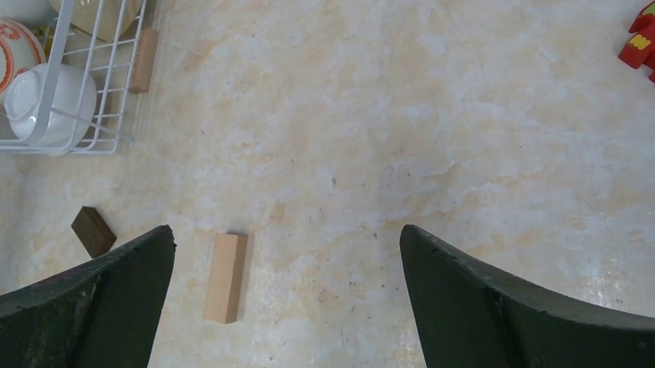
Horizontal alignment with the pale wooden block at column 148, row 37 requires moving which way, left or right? left
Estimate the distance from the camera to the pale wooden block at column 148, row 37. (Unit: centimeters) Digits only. 45.1
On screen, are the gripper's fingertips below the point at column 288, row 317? no
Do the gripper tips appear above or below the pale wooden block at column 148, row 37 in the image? below
